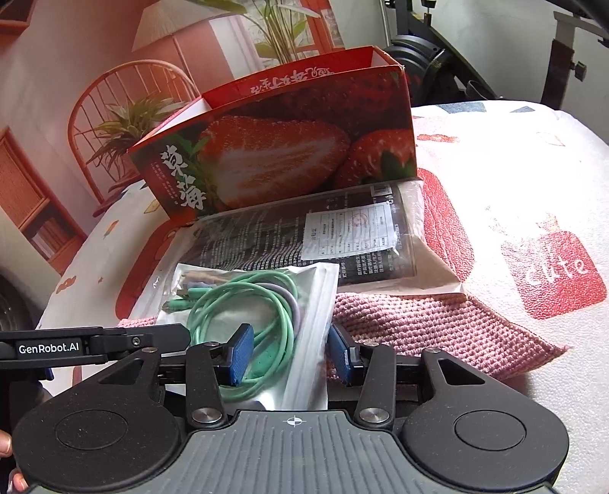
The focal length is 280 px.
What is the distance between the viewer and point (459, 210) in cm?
22.6

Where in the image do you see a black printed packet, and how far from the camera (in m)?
(305, 236), 0.227 m

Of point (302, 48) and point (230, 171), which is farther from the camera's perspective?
point (302, 48)

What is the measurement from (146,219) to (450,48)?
99.4 centimetres

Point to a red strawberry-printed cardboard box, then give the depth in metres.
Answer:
(286, 160), 0.261 metres

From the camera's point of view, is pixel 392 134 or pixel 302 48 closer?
pixel 392 134

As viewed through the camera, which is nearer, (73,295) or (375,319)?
(375,319)

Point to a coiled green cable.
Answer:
[267, 300]

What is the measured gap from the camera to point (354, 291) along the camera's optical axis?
0.177 m

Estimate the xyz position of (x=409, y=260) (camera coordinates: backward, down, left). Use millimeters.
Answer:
(-171, -3, -75)

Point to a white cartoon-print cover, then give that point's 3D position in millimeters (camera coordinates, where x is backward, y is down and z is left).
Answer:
(514, 171), at (-233, -106, -251)

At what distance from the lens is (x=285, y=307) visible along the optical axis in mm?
168

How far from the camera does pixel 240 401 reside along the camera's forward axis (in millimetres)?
140

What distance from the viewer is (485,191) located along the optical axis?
23.0cm

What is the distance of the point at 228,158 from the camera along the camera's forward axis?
26.9 cm

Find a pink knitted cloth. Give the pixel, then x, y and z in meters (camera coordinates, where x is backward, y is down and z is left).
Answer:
(419, 323), at (-0.147, 0.033, -0.072)

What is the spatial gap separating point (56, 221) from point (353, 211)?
3.027 feet

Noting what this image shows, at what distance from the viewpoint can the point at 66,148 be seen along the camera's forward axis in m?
0.579

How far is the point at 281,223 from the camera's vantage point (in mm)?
247

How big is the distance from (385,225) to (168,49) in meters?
0.778

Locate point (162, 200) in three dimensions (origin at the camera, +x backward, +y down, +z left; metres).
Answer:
(-0.329, -0.083, 0.163)

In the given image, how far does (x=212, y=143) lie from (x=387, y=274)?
0.676ft
